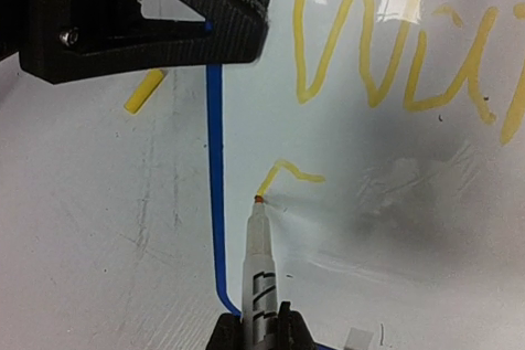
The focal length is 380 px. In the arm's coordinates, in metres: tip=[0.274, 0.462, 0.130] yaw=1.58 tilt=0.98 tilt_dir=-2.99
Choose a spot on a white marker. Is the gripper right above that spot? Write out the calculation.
White marker: at (258, 258)
Going straight down, the gripper lands at: (266, 326)
Error right in the picture ≈ -0.001 m
Error up in the picture ≈ 0.019 m
Picture right, in the arm's axes = (cos(yaw), sin(yaw)) = (cos(1.58), sin(1.58)) = (-0.009, 1.000)
Picture up, in the arm's axes = (-sin(yaw), cos(yaw)) = (-1.000, -0.009)
Move = error right * picture right + error up * picture up = -0.001 * (-0.009, 1.000) + 0.019 * (-1.000, -0.009) = (-0.019, -0.001) m
New position = tip + move = (0.274, 0.462) + (-0.019, -0.001) = (0.255, 0.461) m
Length of the move = sqrt((-0.019)^2 + (-0.001)^2) = 0.019 m
Lined up (within 0.02 m)? 0.019 < 0.02, so yes
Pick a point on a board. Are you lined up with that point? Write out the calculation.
Board: at (442, 225)
Going straight down, the gripper lands at: (266, 326)
Error right in the picture ≈ 0.057 m
Error up in the picture ≈ 0.029 m
Picture right, in the arm's axes = (cos(yaw), sin(yaw)) = (cos(1.58), sin(1.58)) = (-0.009, 1.000)
Picture up, in the arm's axes = (-sin(yaw), cos(yaw)) = (-1.000, -0.009)
Move = error right * picture right + error up * picture up = 0.057 * (-0.009, 1.000) + 0.029 * (-1.000, -0.009) = (-0.030, 0.057) m
New position = tip + move = (0.274, 0.462) + (-0.030, 0.057) = (0.244, 0.519) m
Length of the move = sqrt((-0.030)^2 + 0.057^2) = 0.064 m
Lined up (within 0.02 m)? 0.064 >= 0.02, so no
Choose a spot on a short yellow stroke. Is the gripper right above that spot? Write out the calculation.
Short yellow stroke: at (293, 171)
Going straight down, the gripper lands at: (266, 326)
Error right in the picture ≈ 0.007 m
Error up in the picture ≈ 0.054 m
Picture right, in the arm's axes = (cos(yaw), sin(yaw)) = (cos(1.58), sin(1.58)) = (-0.009, 1.000)
Picture up, in the arm's axes = (-sin(yaw), cos(yaw)) = (-1.000, -0.009)
Move = error right * picture right + error up * picture up = 0.007 * (-0.009, 1.000) + 0.054 * (-1.000, -0.009) = (-0.054, 0.007) m
New position = tip + move = (0.274, 0.462) + (-0.054, 0.007) = (0.220, 0.469) m
Length of the move = sqrt((-0.054)^2 + 0.007^2) = 0.054 m
Lined up (within 0.02 m)? 0.054 >= 0.02, so no
